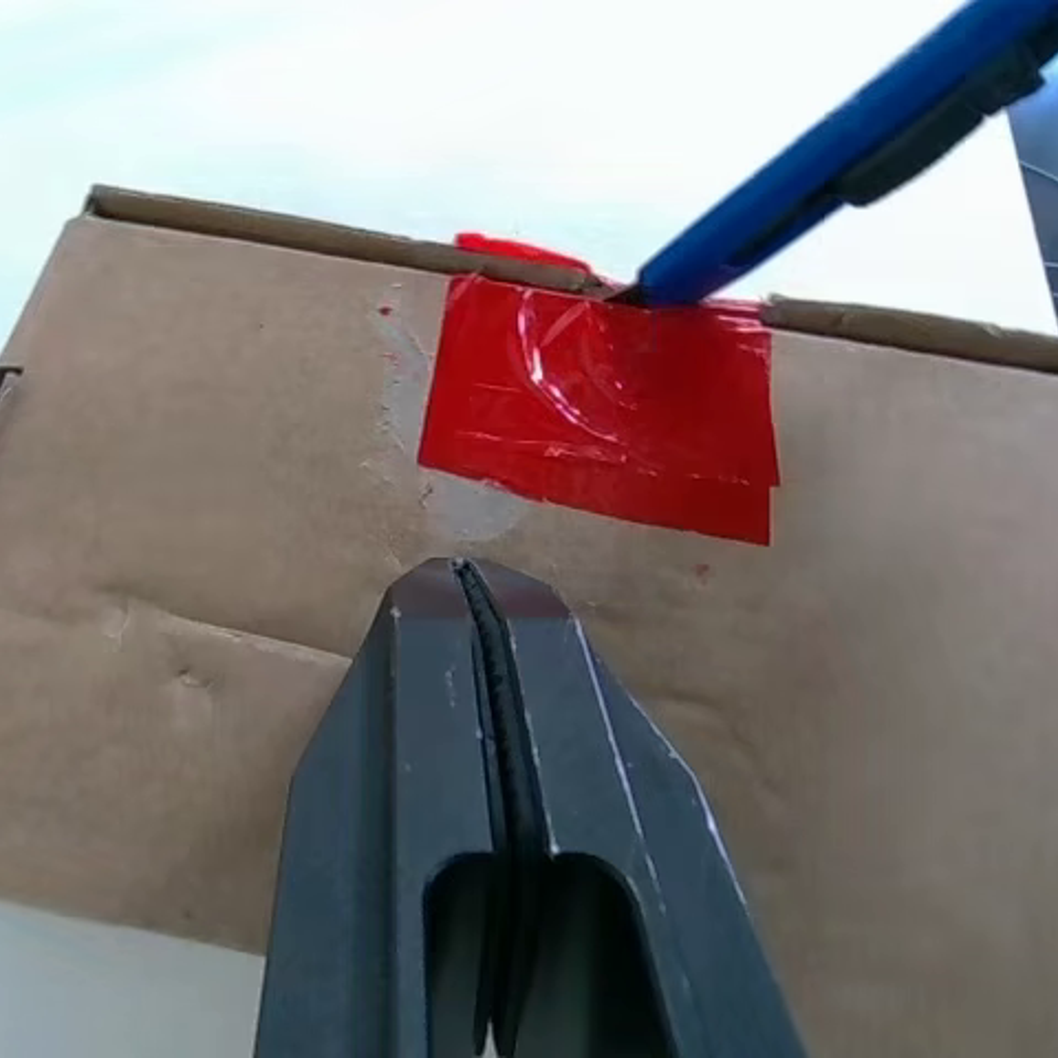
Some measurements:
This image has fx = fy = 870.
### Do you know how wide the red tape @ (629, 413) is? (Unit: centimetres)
approx. 4.7 cm

